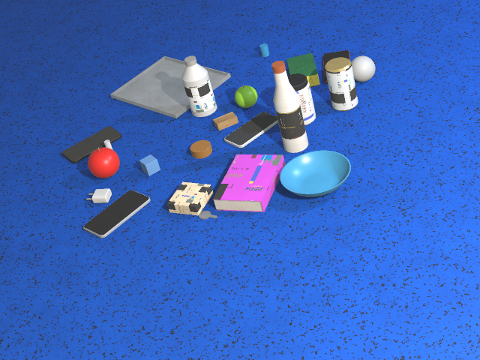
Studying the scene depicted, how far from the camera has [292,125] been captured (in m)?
2.265

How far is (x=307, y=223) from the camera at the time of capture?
2084 mm

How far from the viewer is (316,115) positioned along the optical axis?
242.3 centimetres

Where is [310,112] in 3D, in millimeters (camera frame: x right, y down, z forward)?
(176, -168, 2377)

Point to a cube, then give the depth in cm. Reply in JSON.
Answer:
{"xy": [149, 165], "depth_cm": 235.5}

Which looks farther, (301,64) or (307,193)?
(301,64)

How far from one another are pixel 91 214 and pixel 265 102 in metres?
0.563

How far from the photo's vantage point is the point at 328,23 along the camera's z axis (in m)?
2.802

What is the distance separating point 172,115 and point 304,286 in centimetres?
81.2

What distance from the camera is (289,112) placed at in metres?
2.243

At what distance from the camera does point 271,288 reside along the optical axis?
76.51 inches

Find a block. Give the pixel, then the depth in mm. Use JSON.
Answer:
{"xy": [226, 121], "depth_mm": 2460}

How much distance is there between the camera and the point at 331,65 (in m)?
2.360

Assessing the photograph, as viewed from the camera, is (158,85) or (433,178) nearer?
(433,178)

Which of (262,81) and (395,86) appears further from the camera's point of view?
(262,81)

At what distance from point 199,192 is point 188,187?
0.119 feet

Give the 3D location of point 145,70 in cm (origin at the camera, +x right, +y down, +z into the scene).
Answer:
(-27.5, -31.9, 279.8)

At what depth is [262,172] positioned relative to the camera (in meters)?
2.218

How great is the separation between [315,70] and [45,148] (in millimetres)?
754
